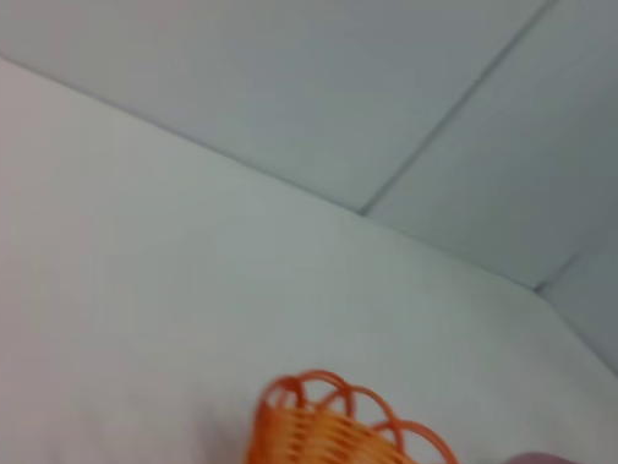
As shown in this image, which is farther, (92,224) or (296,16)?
(296,16)

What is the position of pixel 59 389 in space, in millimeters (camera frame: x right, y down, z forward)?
(-84, 53, 252)

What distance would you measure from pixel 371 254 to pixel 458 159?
0.132 metres

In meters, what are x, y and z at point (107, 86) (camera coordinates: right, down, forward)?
(-0.124, -0.089, 0.459)

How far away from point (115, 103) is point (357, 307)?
0.657 ft

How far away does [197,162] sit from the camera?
19.21 inches

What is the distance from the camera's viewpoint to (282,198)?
0.540 m

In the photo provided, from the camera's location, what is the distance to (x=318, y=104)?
53.5cm

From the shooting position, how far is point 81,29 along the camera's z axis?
1.419ft

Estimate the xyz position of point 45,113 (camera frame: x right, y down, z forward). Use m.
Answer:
(-0.141, -0.064, 0.401)

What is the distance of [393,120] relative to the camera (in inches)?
22.76

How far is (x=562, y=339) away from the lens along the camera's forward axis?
0.801 metres

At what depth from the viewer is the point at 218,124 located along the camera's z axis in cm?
51.2

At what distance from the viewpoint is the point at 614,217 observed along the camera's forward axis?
844 millimetres

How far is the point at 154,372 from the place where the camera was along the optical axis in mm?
290

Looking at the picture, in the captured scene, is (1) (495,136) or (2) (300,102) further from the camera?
(1) (495,136)

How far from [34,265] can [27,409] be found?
0.074m

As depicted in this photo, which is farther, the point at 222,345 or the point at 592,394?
the point at 592,394

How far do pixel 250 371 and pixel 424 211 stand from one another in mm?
382

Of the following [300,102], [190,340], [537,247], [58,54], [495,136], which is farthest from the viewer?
[537,247]

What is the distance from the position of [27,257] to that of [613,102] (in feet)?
1.863

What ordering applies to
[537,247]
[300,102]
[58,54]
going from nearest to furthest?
[58,54] < [300,102] < [537,247]

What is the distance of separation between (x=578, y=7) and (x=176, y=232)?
1.233 ft
